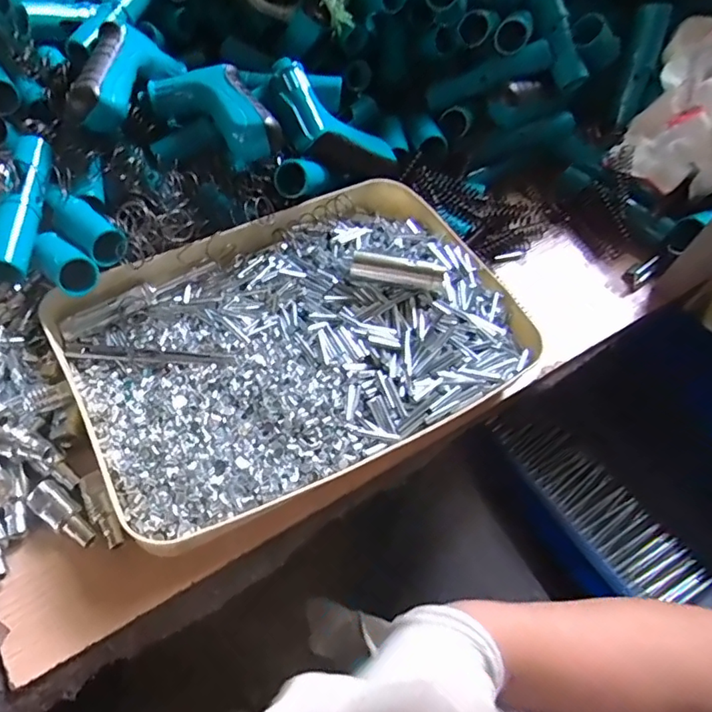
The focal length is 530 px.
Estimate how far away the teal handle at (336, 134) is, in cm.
48.1
